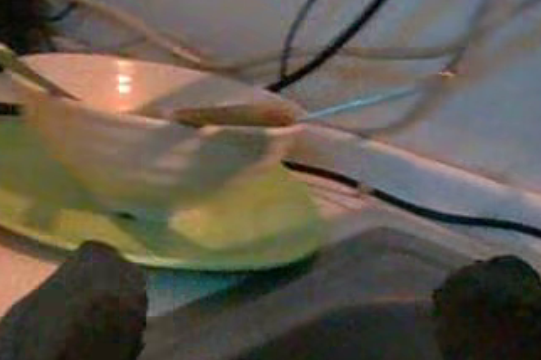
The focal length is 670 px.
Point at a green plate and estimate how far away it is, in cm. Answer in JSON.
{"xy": [259, 222], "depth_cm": 35.5}
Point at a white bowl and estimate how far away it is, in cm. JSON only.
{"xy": [147, 167], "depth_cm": 30.1}
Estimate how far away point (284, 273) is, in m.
0.327
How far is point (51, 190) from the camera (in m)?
0.355
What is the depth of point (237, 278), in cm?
31.1
